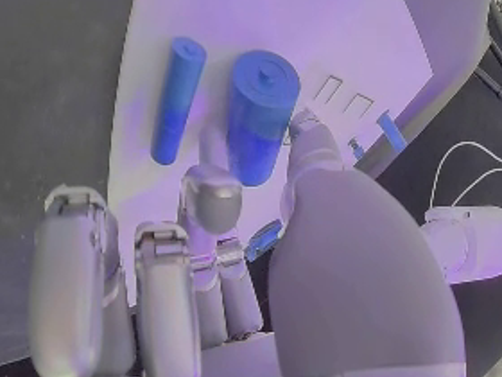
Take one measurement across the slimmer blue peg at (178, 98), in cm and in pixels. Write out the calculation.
Physical size ~ 4.9 cm
Edge pixels: (164, 165), (191, 40)
Size in the image = sqrt((191 - 164)**2 + (165 - 40)**2) = 128 px
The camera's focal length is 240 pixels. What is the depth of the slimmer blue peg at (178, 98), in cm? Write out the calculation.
Distance = focal length * physical size / size in the image = 240 * 4.9 / 128 = 9.2 cm
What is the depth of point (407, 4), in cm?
14.6
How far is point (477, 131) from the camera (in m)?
0.544
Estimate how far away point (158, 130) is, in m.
0.099
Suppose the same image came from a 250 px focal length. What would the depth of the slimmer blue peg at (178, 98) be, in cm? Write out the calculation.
Distance = focal length * physical size / size in the image = 250 * 4.9 / 128 = 9.6 cm
